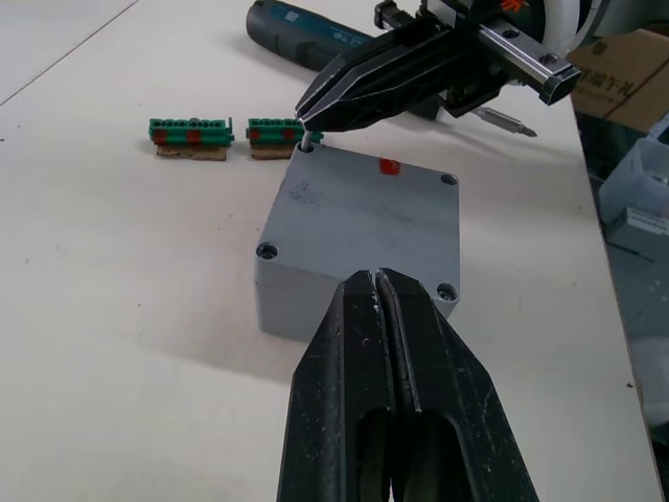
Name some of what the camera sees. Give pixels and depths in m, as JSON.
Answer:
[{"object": "lid", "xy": [365, 204], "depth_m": 0.172}]

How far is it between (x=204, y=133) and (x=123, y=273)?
0.10 meters

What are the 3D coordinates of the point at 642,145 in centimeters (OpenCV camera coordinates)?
(85.6, -28.8, 113.2)

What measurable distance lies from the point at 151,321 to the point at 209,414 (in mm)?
53

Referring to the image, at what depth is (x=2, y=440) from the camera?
0.15 m

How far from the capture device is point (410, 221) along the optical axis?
0.17 meters

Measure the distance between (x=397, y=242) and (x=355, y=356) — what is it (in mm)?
104

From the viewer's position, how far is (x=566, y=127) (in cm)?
33.4

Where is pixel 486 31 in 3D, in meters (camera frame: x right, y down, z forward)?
(0.059, -0.084, 0.158)

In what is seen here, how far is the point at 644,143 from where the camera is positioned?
3.706ft

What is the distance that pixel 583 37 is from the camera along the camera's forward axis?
18.8 cm

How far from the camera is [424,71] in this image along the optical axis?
0.548ft

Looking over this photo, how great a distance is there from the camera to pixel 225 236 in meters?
0.23

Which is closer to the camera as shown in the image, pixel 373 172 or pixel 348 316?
pixel 348 316

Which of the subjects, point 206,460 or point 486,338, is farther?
point 486,338

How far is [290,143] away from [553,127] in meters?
0.22

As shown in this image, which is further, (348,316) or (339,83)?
(339,83)

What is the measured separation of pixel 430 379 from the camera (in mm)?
61
